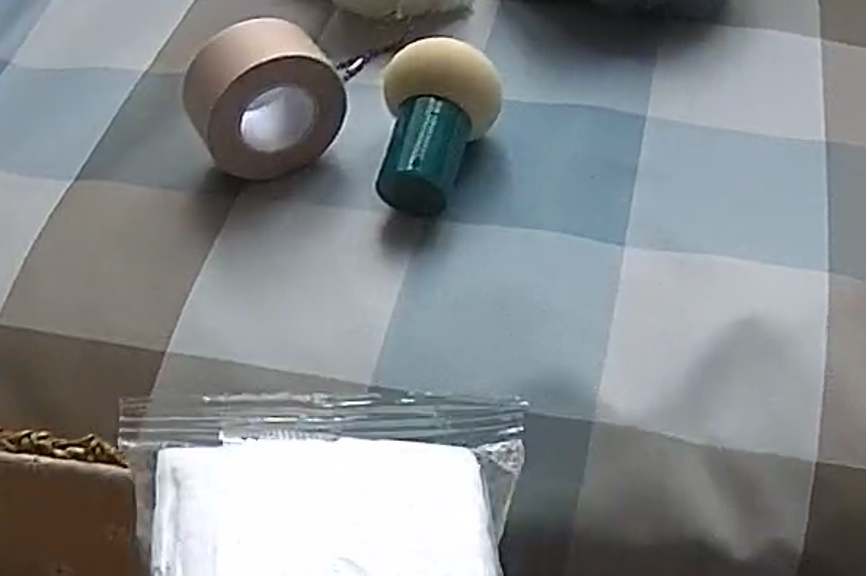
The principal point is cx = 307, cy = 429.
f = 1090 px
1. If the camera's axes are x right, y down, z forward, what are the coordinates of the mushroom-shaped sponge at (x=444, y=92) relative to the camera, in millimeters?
(33, -94, 323)
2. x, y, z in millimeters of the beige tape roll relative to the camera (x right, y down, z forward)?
(-24, -93, 320)
